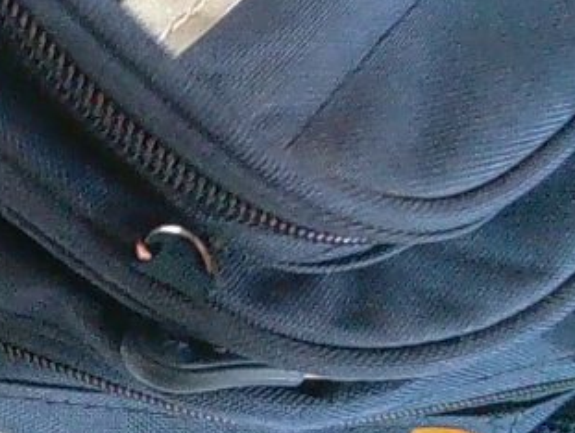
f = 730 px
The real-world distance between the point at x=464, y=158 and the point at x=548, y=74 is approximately 0.025 m.
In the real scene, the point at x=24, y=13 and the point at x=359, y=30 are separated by 0.049 m, point to point.
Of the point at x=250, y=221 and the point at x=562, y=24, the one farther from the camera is the point at x=562, y=24.
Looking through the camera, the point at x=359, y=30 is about 0.106 m away.
